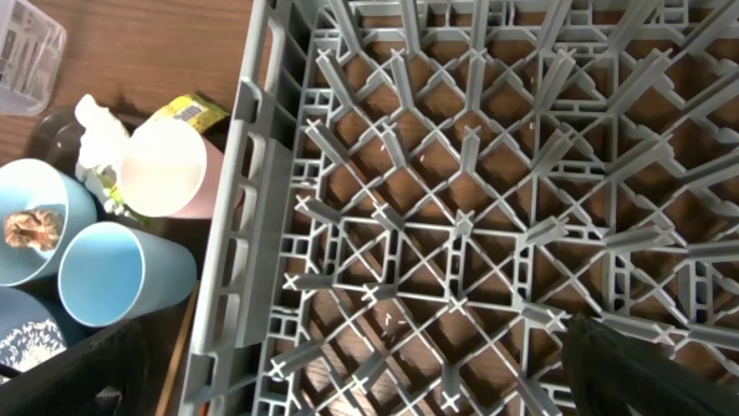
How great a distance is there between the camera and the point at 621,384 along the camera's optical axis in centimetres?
7.1

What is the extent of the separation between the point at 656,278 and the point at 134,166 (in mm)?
396

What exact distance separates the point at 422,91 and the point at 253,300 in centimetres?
22.1

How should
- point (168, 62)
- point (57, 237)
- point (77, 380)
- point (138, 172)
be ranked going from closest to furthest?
point (77, 380) < point (138, 172) < point (57, 237) < point (168, 62)

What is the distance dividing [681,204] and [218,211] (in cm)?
33.3

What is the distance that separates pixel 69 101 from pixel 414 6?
1.316 ft

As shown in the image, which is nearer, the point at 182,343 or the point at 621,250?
the point at 621,250

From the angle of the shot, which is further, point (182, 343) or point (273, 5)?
point (182, 343)

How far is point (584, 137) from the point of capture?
0.317 metres

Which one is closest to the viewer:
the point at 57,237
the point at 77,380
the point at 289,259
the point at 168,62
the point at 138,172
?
the point at 77,380

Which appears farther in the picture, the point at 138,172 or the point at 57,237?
the point at 57,237

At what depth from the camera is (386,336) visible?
328 millimetres

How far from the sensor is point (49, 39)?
0.443 metres

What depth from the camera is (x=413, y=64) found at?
0.358 metres

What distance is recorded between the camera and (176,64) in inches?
16.64

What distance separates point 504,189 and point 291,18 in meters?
0.230

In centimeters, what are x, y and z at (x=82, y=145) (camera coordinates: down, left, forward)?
(-6.3, 28.9, 39.5)

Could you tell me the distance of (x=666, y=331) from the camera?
22.0cm

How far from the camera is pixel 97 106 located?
0.392 metres

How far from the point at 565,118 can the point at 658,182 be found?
0.082m

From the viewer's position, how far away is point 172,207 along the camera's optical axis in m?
0.293

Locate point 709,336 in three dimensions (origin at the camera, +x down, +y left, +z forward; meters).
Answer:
(0.083, -0.219, 0.266)

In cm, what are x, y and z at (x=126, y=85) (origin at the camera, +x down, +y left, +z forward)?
(-13.4, 26.7, 43.1)
